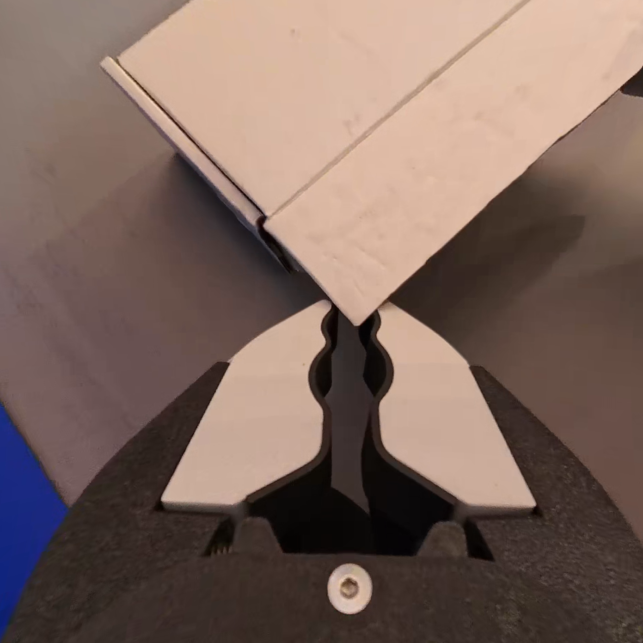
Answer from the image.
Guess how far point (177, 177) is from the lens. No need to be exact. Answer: ~21 centimetres
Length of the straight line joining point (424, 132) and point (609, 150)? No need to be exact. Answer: ~12 centimetres
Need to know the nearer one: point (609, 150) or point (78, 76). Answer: point (609, 150)
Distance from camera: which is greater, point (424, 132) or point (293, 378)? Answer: point (424, 132)
